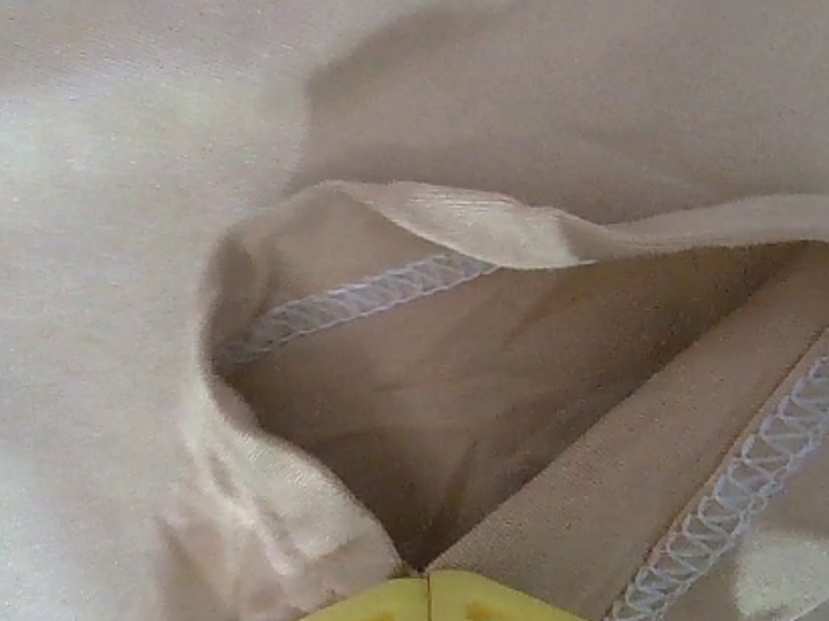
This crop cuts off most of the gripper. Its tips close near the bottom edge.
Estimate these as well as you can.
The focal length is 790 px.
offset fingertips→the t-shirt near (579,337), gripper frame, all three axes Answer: right: 2.1 centimetres, up: 2.4 centimetres, forward: 2.6 centimetres
